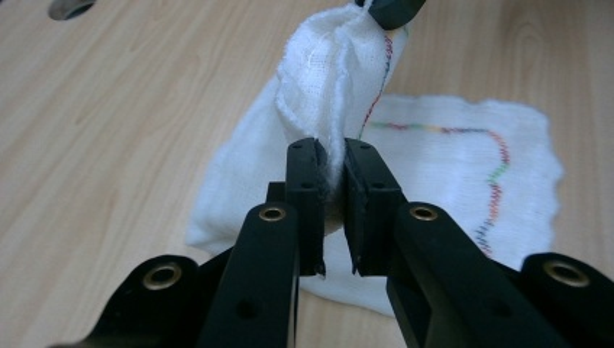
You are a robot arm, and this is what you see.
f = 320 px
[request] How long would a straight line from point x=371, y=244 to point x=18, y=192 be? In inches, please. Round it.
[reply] 10 inches
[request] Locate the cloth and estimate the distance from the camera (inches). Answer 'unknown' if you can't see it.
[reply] x=449, y=167, 7 inches
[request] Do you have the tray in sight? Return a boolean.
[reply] false
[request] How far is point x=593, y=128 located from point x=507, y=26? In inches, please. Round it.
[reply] 4 inches
